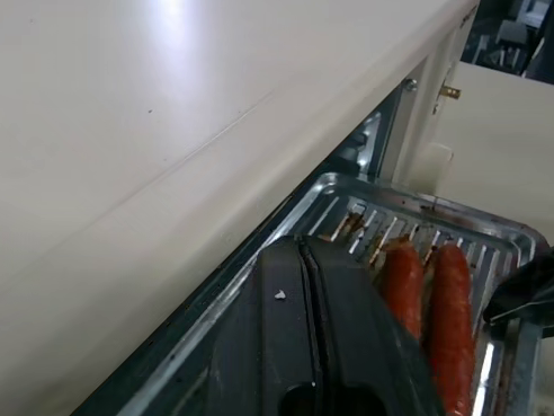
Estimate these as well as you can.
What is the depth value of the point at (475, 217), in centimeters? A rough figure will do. 24
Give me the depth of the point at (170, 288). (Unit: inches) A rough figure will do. 3
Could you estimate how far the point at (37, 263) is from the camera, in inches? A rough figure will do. 3
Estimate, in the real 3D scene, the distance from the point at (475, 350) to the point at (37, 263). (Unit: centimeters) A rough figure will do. 18
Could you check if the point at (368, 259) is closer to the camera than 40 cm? Yes.
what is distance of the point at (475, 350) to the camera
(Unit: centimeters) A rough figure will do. 19
